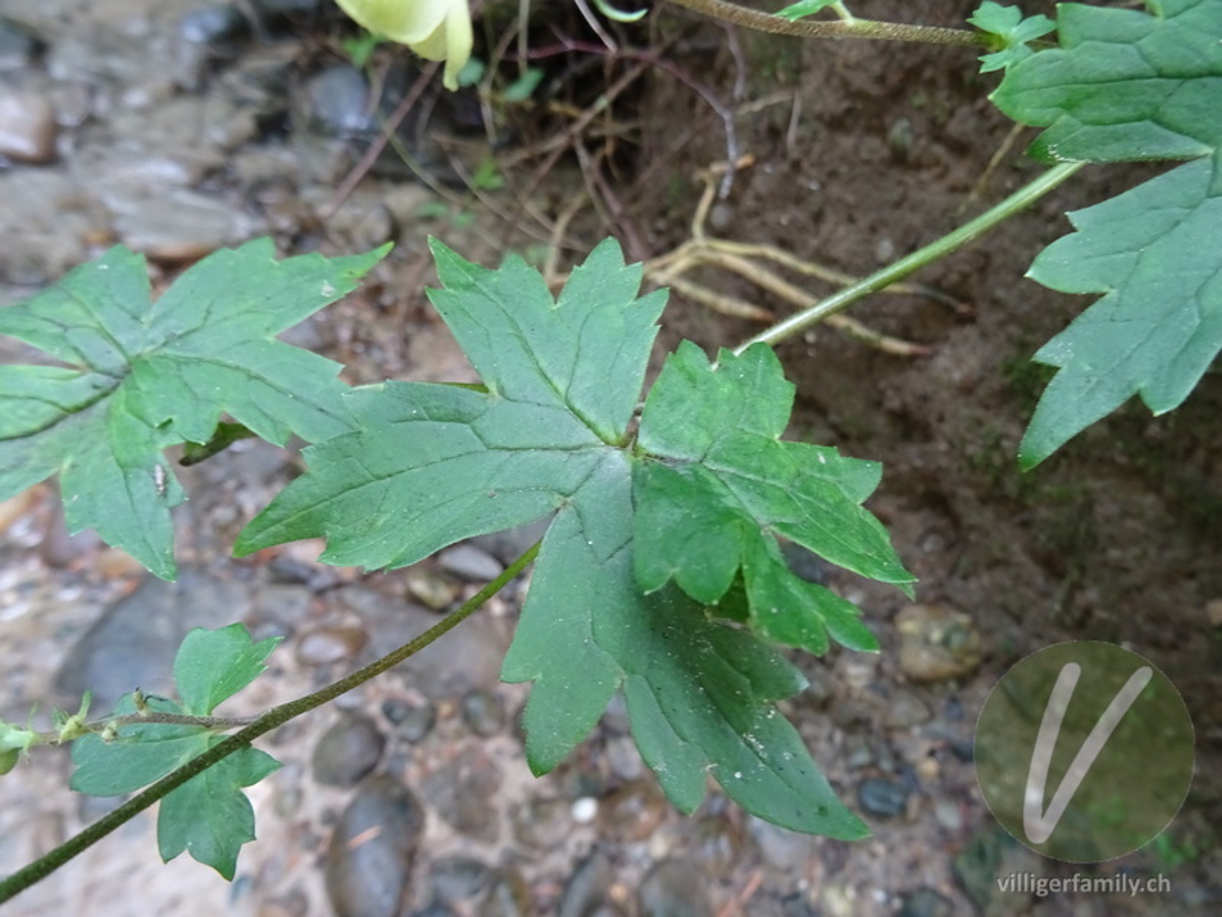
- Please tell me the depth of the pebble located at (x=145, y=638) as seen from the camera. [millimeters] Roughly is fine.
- roughly 284 millimeters
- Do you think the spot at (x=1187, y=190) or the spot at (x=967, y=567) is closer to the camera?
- the spot at (x=1187, y=190)
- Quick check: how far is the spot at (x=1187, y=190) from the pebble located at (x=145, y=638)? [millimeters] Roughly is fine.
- roughly 252 millimeters
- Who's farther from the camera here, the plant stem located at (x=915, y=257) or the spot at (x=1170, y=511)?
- the spot at (x=1170, y=511)
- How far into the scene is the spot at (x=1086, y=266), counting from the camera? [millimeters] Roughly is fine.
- roughly 153 millimeters
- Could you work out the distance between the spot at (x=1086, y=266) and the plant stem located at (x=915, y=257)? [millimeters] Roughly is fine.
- roughly 38 millimeters
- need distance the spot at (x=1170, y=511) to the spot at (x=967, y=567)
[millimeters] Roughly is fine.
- roughly 55 millimeters
